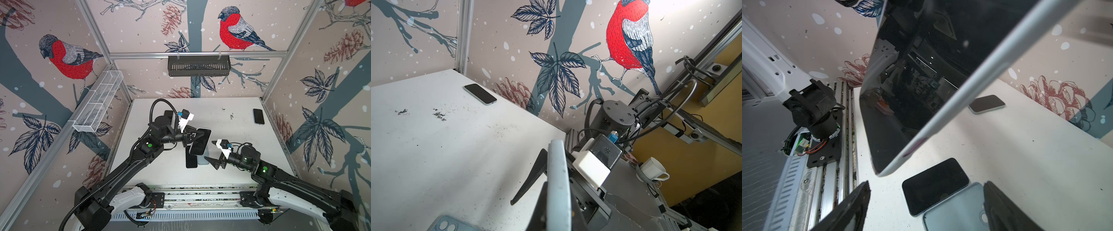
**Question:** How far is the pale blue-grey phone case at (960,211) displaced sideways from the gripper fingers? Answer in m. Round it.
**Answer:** 0.07 right

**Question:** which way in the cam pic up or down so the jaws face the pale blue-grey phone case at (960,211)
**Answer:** down

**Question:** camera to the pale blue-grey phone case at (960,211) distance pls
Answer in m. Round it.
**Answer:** 0.27

